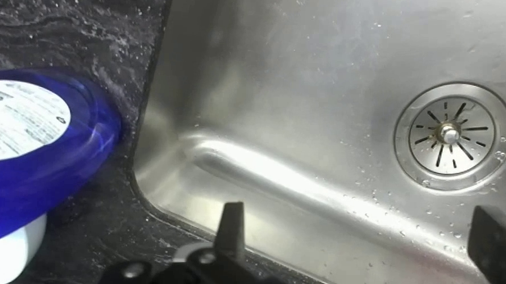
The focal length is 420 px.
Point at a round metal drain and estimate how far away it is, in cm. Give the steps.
Location: (453, 138)
Endpoints: (454, 83), (454, 189)
Size in the image = 189 − 83 = 106 px
Actual size ≈ 11.0 cm
Distance = focal length × actual size / size in the image = 420 × 11.0 / 106 = 43.6 cm
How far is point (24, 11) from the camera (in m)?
0.284
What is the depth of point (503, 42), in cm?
37.4
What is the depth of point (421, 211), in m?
0.448
